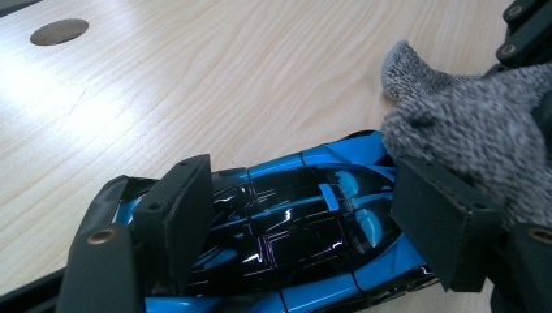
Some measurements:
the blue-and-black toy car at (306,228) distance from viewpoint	9cm
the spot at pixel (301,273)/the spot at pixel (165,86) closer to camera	the spot at pixel (301,273)
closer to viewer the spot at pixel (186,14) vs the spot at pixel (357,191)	the spot at pixel (357,191)
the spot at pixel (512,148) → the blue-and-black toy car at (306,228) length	8cm
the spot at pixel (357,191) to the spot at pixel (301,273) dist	3cm
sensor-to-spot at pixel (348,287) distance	8cm
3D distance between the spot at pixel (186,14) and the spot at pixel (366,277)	28cm
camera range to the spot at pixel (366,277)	8cm
